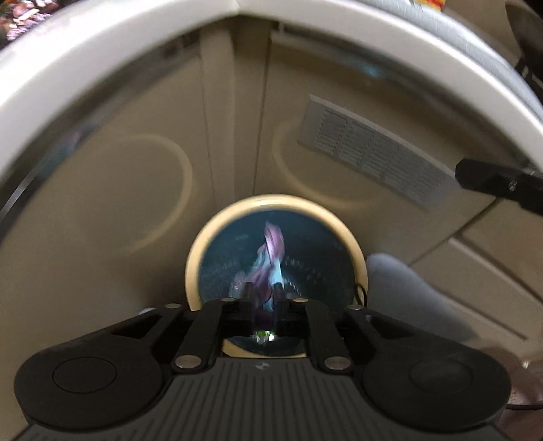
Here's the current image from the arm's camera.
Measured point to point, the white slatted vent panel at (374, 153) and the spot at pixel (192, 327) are 323 millimeters apart.
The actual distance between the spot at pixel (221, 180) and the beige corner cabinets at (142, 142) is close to 254 millimeters.
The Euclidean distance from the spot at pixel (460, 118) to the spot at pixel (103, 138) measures 358 millimeters.
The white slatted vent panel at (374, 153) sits 322 millimeters from the camera.
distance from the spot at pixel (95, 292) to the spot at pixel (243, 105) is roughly 326 millimeters
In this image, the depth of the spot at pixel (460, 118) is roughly 214 millimeters.
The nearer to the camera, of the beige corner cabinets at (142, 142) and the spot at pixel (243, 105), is the beige corner cabinets at (142, 142).
